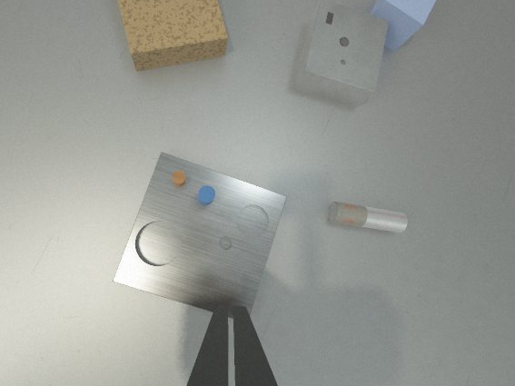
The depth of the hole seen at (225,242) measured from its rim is 0.3 inches.
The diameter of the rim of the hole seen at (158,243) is 1.4 inches.
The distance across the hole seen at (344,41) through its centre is 0.3 inches.
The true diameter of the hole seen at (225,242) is 0.4 inches.
